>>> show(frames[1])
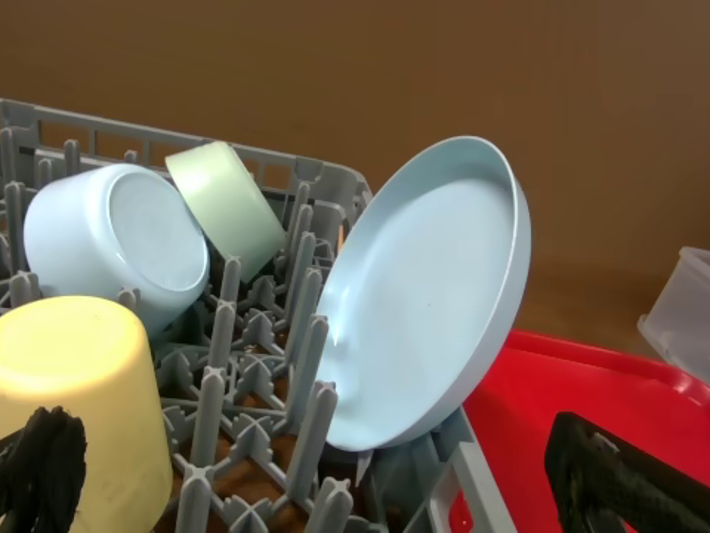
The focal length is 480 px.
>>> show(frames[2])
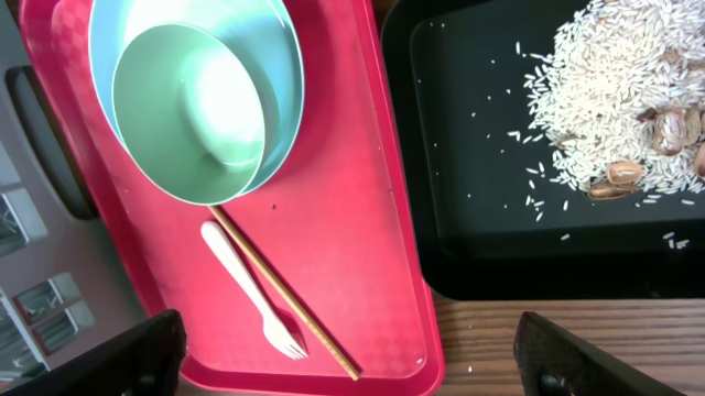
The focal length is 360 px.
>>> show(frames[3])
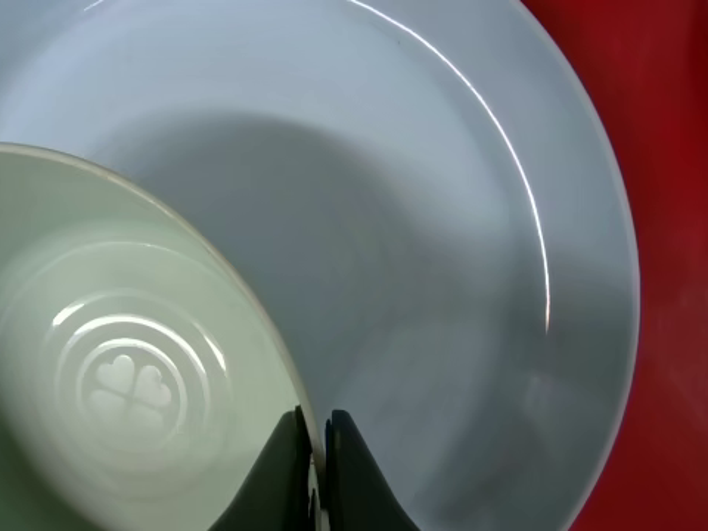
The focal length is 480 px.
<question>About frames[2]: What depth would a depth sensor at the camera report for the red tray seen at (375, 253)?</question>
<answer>Roughly 28.2 cm.</answer>
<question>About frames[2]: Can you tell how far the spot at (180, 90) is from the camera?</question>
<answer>Looks like 27.8 cm.</answer>
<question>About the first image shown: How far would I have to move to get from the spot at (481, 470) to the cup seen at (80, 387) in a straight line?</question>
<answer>It's about 15.1 cm.</answer>
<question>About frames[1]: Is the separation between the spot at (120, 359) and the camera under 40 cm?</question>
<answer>Yes</answer>
